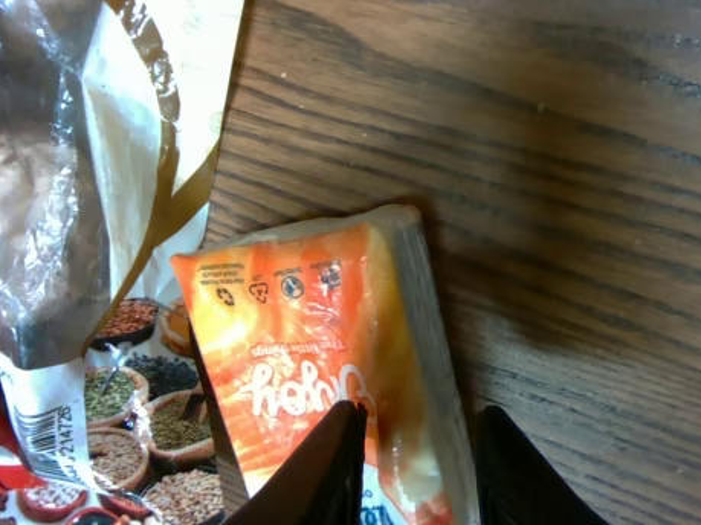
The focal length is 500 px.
aim check on the packet seen at (310, 298), tolerance 0.014 metres
True or false?

False

How far must the arm move sideways so the gripper is aligned with the small barcode seen at (38, 428)? Round it.

0.09 metres to the left

